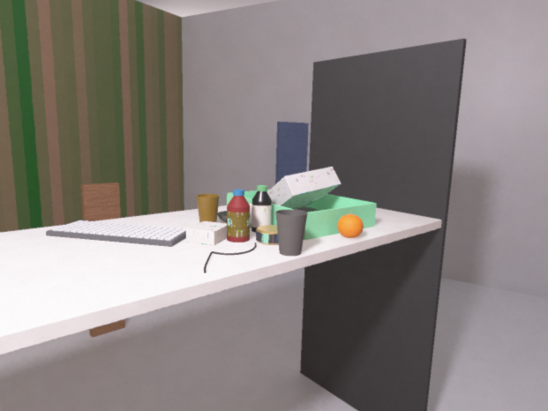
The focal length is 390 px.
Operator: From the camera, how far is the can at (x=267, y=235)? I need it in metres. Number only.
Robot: 0.999
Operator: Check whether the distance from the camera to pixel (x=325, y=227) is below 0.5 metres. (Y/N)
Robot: N
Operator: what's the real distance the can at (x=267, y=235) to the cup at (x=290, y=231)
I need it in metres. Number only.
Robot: 0.113
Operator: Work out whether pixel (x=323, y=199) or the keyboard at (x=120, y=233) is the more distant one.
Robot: pixel (x=323, y=199)
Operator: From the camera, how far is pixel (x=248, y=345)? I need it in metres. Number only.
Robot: 2.266
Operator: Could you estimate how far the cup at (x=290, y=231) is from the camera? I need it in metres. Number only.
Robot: 0.902
